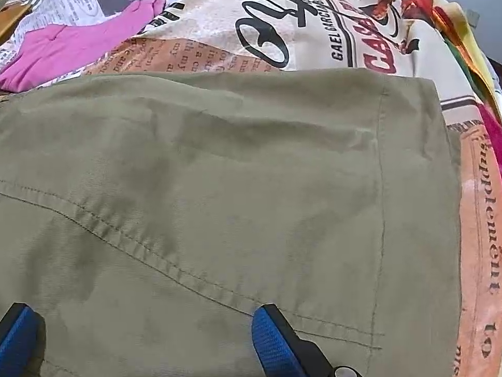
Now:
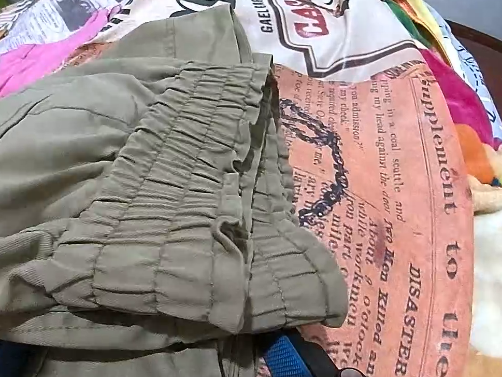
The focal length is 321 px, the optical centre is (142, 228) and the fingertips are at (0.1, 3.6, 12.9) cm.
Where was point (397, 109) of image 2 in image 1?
[457, 172]
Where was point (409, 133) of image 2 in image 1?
[466, 201]
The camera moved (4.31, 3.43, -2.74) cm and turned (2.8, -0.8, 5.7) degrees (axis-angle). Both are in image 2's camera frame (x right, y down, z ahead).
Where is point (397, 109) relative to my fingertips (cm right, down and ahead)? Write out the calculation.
Match in image 1: (457, 172)
Lens distortion: too large to triangulate
Depth by eye ≈ 19.0 cm
Right of the camera ≈ 21.3 cm
Down from the camera ≈ -9.9 cm
From the fingertips = (right, down, depth) - fingertips = (21.3, -9.9, 19.0) - (0.1, 3.6, 12.9) = (21.2, -13.5, 6.1) cm
If I closed now, would that point be between the fingertips? no
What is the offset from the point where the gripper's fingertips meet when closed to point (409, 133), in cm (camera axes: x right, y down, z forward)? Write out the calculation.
Match in image 1: (466, 201)
Lens distortion: too large to triangulate
Depth by eye ≈ 17.5 cm
Right of the camera ≈ 20.7 cm
Down from the camera ≈ -7.4 cm
From the fingertips = (right, down, depth) - fingertips = (20.7, -7.4, 17.5) - (0.1, 3.6, 12.9) = (20.6, -11.0, 4.6) cm
If I closed now, would that point be between the fingertips? no
